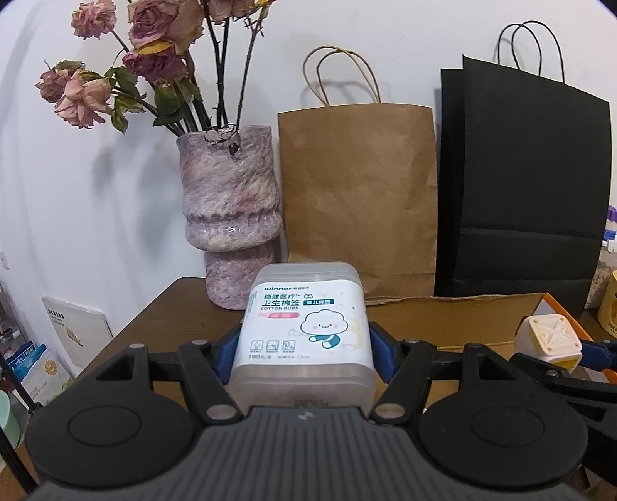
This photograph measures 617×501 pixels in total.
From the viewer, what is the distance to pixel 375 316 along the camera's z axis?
0.933ft

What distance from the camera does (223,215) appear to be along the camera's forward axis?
319mm

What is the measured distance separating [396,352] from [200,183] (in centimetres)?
28.6

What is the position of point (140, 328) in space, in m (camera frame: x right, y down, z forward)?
(-0.232, 0.100, 0.345)

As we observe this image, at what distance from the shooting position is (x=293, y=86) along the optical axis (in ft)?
1.190

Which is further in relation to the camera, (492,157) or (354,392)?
(492,157)

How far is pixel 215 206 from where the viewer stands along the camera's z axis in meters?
0.315

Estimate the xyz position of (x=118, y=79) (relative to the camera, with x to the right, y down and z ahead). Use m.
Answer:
(-0.251, -0.236, 0.265)

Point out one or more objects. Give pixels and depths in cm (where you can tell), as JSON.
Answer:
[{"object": "brown paper bag", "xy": [359, 193], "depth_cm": 34.5}, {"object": "black paper bag", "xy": [525, 193], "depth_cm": 25.9}, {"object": "mottled pink vase", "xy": [231, 216], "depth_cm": 32.5}, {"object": "adapter", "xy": [550, 341]}]

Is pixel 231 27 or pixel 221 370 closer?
pixel 221 370

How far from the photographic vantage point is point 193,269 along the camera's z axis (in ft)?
1.695

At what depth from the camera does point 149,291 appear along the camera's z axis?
1.865 feet

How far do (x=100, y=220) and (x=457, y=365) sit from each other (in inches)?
27.04

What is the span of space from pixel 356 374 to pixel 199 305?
0.351m

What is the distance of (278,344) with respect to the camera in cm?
11.4

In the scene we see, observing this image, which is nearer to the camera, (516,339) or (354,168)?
(516,339)

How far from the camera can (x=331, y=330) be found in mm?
119

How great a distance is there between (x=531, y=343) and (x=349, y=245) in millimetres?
256
